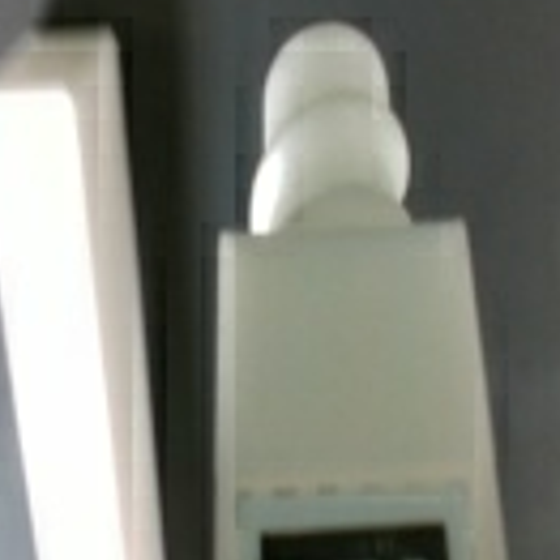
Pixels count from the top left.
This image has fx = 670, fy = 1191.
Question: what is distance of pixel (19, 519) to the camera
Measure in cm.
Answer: 21 cm from the camera.

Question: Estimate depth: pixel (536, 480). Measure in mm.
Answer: Depth: 190 mm.

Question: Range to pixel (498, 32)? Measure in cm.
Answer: The camera is 16 cm from pixel (498, 32).

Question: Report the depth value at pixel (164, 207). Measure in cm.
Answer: It's about 18 cm away.

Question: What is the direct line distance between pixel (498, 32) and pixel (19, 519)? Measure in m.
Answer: They're about 0.16 m apart.

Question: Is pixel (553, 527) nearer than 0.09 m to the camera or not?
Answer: no

